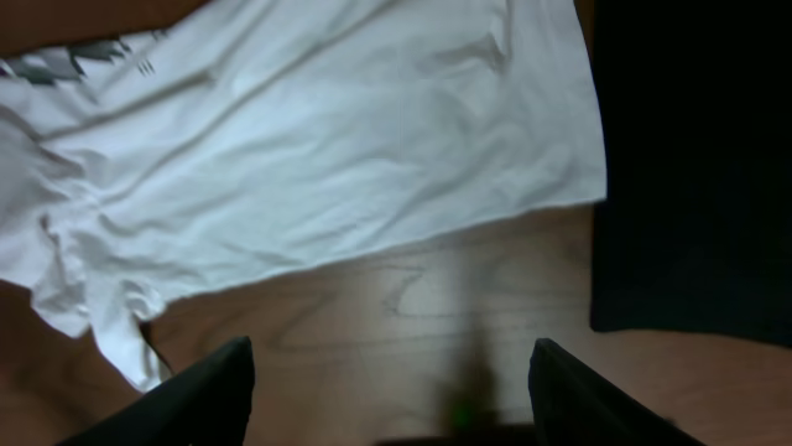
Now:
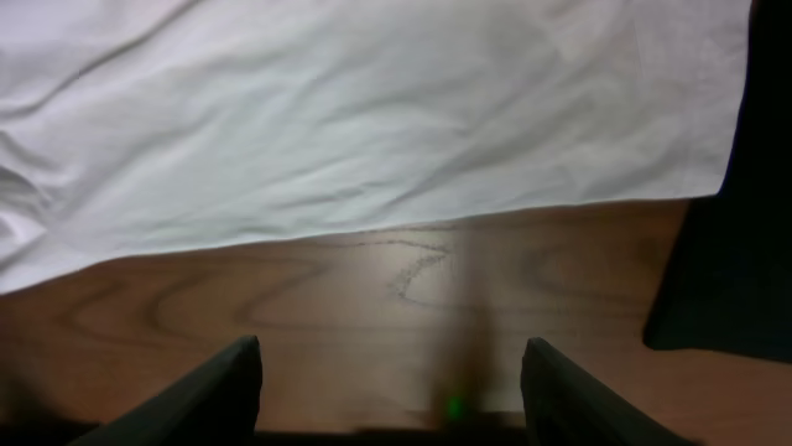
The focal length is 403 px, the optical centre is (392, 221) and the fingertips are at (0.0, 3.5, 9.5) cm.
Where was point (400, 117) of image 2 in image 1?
[375, 167]
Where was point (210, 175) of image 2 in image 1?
[246, 226]
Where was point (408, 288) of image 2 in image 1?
[399, 303]
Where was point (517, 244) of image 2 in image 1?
[475, 258]
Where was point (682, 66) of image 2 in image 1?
[557, 109]
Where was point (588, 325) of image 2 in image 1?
[544, 318]
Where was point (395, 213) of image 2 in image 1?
[382, 238]
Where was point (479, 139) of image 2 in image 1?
[433, 176]
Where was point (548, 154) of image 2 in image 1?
[483, 180]
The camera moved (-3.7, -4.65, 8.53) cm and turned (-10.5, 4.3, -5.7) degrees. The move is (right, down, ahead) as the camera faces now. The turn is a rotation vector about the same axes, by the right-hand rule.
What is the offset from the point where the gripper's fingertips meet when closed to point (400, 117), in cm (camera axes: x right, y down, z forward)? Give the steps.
In image 1: (375, 167)
Lens distortion: small
Corrected for the turn = (375, 167) rotated by (10.5, -4.3, 5.7) degrees = (353, 86)
Parallax in x = 353 − 400 = -47 px
Pixels from centre = 353 − 392 = -39 px
Depth = (focal length × move right − pixels from centre × move ahead) / parallax = (403 × (-3.7) − (-39) × 8.53) / (-47) = (-1491.1 − (-332.67)) / (-47) = -1158.43 / (-47) = 24.6 cm
Right of the camera = (x − centre x) × depth / focal length = (400 − 392) × 24.6 / 403 = 0.5 cm
Down from the camera = (y − centre y) × depth / focal length = (117 − 221) × 24.6 / 403 = -6.3 cm
From the fingertips = (right, down, depth) − fingertips = (0.5, -6.3, 24.6) − (0.0, 3.5, 9.5) = (0.5, -9.8, 15.1) cm
Would the fingertips close on that exact spot? no
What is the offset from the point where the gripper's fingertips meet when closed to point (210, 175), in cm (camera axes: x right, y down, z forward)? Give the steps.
In image 1: (246, 226)
Lens distortion: small
Corrected for the turn = (246, 226) rotated by (10.5, -4.3, 5.7) degrees = (212, 134)
Parallax in y = 134 − 175 = -41 px
Pixels from centre = 134 − 221 = -87 px
Depth = (focal length × move down − pixels from centre × move ahead) / parallax = (403 × (-4.65) − (-87) × 8.53) / (-41) = (-1873.95 − (-742.11)) / (-41) = -1131.84 / (-41) = 27.6 cm
Right of the camera = (x − centre x) × depth / focal length = (210 − 392) × 27.6 / 403 = -12.5 cm
Down from the camera = (y − centre y) × depth / focal length = (175 − 221) × 27.6 / 403 = -3.2 cm
From the fingertips = (right, down, depth) − fingertips = (-12.5, -3.2, 27.6) − (0.0, 3.5, 9.5) = (-12.5, -6.7, 18.1) cm
Would the fingertips close on that exact spot? no
